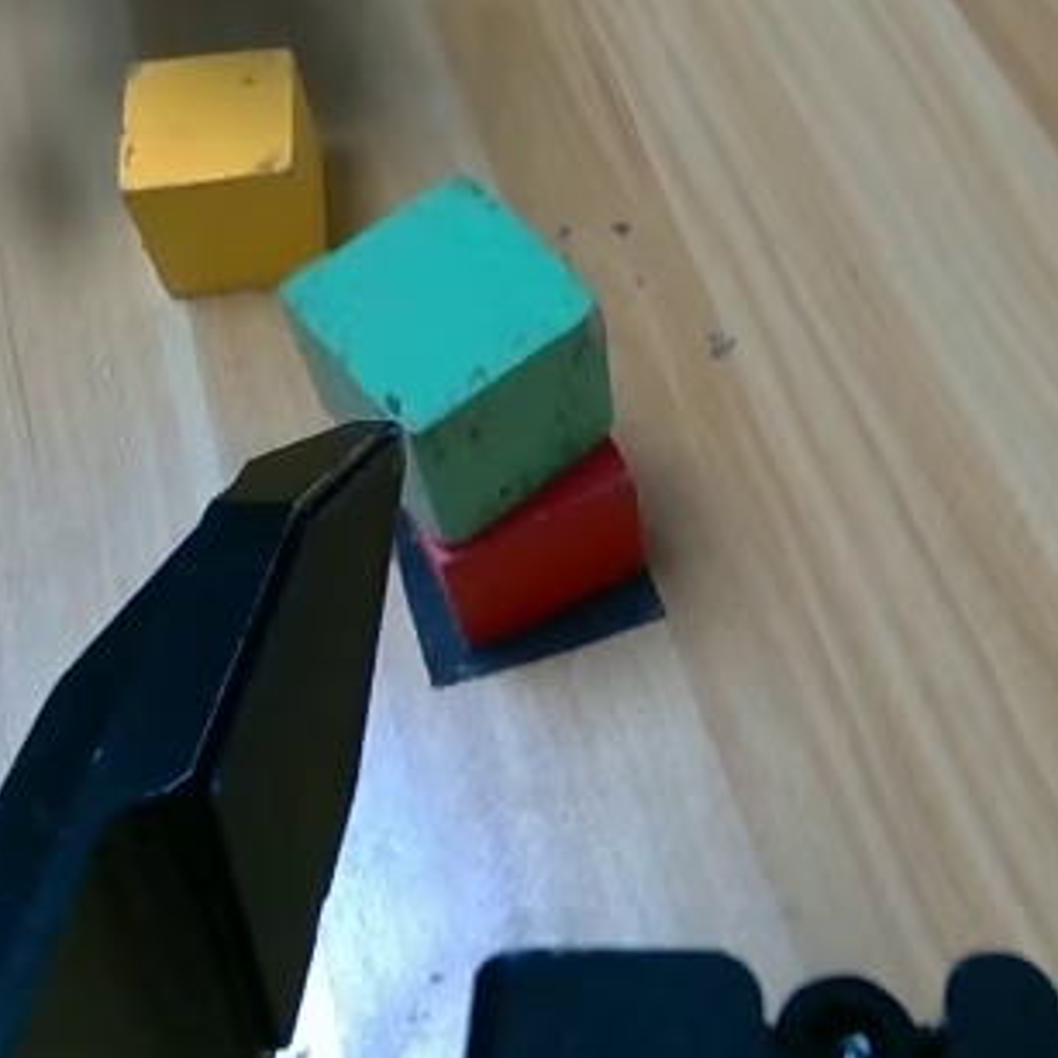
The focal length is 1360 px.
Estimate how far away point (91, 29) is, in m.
0.379
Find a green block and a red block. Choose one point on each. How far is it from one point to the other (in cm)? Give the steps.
Green block: pixel (442, 322), depth: about 22.5 cm
Red block: pixel (566, 546), depth: about 26.3 cm
Gap in the image plane: about 4.5 cm
Depth gap = 26.3 - 22.5 = 3.8 cm
Distance = sqrt(gap in the image plane^2 + depth gap^2) = sqrt(4.5^2 + 3.8^2) = 5.9 cm
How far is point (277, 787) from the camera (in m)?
0.091
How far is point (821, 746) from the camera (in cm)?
26.4
